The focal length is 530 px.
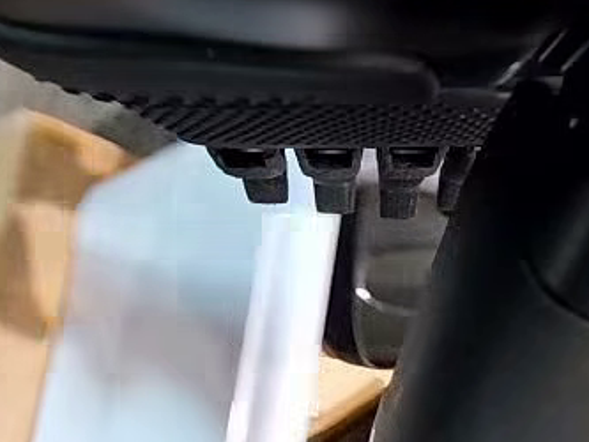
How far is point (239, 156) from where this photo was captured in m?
0.129

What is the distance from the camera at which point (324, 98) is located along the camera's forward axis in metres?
0.066

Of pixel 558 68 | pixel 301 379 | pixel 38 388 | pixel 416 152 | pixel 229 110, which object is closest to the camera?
pixel 558 68

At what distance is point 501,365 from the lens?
5.6 centimetres

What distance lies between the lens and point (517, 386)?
0.056 meters

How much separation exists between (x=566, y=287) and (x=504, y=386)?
0.014 metres

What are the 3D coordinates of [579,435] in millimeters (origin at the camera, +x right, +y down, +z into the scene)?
(32, 24, 54)

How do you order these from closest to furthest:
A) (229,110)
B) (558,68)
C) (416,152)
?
1. (558,68)
2. (229,110)
3. (416,152)

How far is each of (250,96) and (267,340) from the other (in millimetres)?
187

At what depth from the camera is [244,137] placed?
0.098 meters

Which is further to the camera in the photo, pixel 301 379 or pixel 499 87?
pixel 301 379

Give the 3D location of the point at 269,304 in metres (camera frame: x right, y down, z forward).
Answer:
(-0.010, 0.038, 0.245)

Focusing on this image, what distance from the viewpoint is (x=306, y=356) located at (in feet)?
0.786

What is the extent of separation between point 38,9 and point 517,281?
54 mm

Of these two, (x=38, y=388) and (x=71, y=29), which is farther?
(x=38, y=388)

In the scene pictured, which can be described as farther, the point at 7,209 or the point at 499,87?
the point at 7,209

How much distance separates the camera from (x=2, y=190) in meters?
0.493

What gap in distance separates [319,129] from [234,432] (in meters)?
0.192

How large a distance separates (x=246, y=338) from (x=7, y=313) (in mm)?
303

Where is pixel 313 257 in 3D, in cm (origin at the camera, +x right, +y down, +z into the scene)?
(1.0, 1.7, 24.6)

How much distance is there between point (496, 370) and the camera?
5.7cm

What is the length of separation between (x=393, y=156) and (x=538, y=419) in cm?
9.2

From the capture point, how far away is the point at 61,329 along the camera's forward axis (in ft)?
1.543
